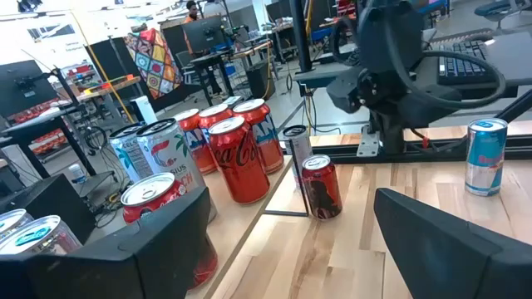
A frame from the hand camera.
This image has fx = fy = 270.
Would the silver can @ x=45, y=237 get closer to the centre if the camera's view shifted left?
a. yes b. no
a
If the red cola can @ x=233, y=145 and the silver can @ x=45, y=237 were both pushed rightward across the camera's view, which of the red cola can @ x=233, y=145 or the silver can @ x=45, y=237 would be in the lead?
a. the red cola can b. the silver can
a
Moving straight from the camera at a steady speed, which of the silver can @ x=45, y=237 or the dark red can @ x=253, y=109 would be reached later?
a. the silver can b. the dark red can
b
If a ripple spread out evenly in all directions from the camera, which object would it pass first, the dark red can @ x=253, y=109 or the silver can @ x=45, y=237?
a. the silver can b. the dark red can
a
